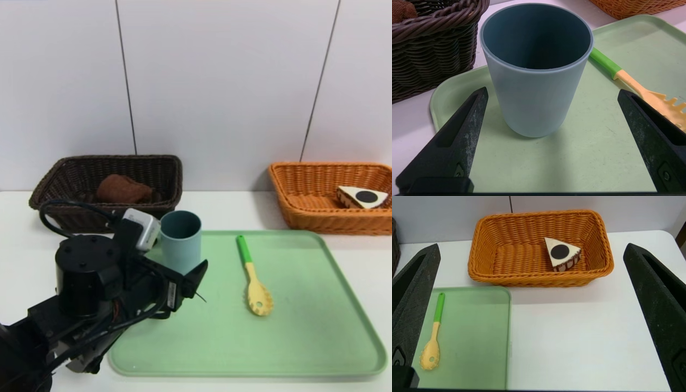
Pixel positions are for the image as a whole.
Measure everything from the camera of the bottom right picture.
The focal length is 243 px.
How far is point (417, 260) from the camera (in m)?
0.103
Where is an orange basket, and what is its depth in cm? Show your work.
Position in the image: (508, 277)
Opposite edges: (469, 254), (610, 246)
Apparent span = sqrt((610 - 469)^2 + (254 - 246)^2) = 141 px
Actual span: about 30.0 cm
Depth = focal length * actual span / apparent span = 243 * 30.0 / 141 = 51.7 cm
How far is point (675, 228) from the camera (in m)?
0.630
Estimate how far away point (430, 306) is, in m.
0.561
